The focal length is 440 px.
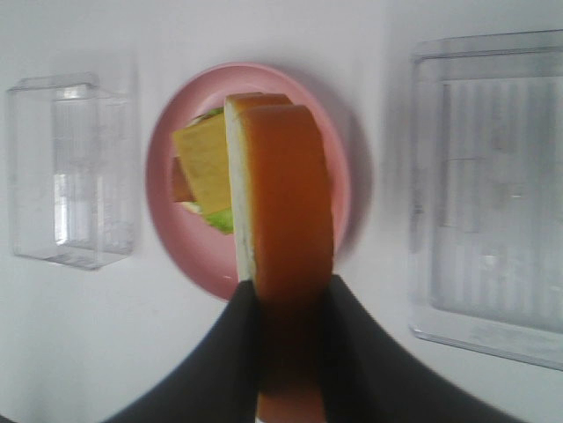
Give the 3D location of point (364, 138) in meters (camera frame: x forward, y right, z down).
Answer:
(0.356, 0.067, -0.046)

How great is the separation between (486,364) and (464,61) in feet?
0.719

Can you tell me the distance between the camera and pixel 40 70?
1.725 feet

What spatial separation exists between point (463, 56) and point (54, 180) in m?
0.456

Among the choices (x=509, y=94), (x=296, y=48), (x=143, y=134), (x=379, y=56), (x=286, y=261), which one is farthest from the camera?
(x=143, y=134)

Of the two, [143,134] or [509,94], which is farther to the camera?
[143,134]

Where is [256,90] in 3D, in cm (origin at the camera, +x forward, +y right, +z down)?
(38.9, -2.2, -9.3)

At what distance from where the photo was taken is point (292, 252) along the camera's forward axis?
0.325 feet

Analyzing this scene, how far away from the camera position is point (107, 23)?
18.68 inches

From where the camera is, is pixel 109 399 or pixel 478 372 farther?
pixel 109 399

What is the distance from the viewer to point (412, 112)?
0.338 metres

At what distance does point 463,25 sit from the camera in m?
0.320

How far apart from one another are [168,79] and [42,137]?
0.652 feet

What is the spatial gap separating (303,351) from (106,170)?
0.434 metres

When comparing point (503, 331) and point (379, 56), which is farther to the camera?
point (379, 56)

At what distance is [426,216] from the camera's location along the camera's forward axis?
1.103 ft

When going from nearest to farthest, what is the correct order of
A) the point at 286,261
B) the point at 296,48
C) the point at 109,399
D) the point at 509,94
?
the point at 286,261 → the point at 509,94 → the point at 296,48 → the point at 109,399

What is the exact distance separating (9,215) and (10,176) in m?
0.085

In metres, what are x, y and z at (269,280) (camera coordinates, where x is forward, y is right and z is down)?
(0.099, -0.003, 0.019)

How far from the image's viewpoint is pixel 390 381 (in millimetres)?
71

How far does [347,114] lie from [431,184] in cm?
8.7

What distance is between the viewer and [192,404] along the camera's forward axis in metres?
0.065

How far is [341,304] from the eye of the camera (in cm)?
9.9
